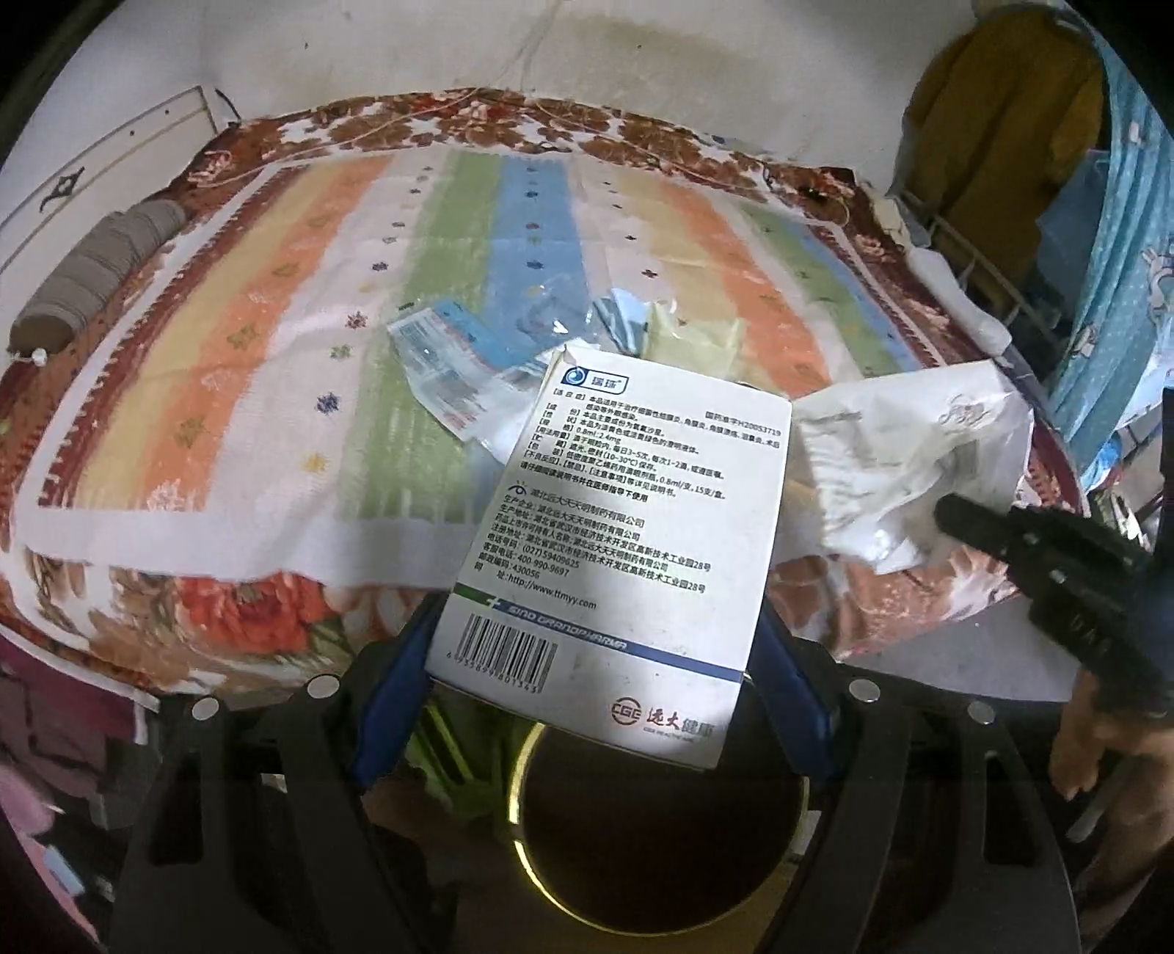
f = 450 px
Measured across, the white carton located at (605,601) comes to sixty-nine millimetres.
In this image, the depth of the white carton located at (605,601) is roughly ninety-eight millimetres.
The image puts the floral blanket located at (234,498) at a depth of two hundred fifty-nine millimetres.
